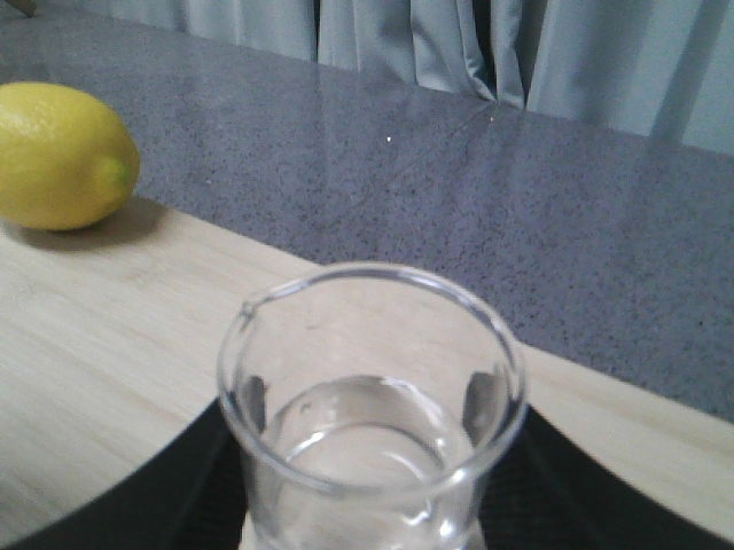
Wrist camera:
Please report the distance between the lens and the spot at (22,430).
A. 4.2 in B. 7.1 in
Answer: B. 7.1 in
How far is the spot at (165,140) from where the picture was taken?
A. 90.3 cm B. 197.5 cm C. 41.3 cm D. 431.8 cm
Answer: C. 41.3 cm
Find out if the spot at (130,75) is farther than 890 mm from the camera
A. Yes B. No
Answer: B. No
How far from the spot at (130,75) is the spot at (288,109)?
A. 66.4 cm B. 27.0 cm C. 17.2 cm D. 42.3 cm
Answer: C. 17.2 cm
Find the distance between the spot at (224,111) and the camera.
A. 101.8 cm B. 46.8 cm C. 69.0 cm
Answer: B. 46.8 cm
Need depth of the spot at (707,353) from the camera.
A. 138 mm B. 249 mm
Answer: B. 249 mm
